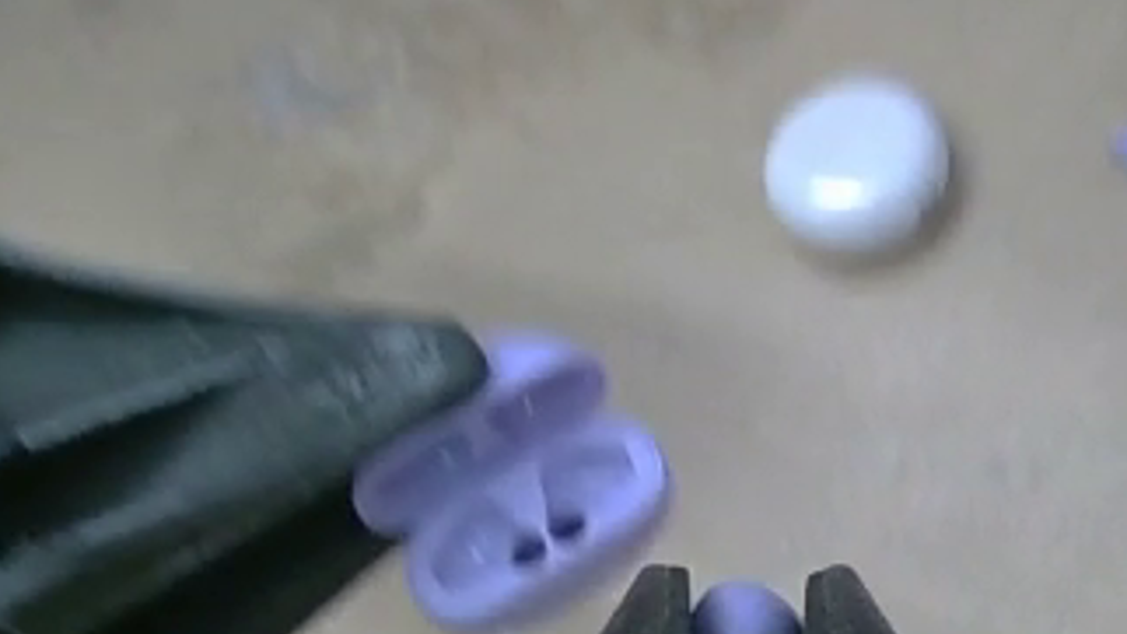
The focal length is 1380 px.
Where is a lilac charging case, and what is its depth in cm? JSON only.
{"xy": [523, 495], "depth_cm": 23.7}
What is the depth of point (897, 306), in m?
0.362
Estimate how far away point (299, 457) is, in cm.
21.3
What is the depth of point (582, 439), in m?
0.240
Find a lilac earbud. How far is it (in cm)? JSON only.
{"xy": [743, 625], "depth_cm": 14.8}
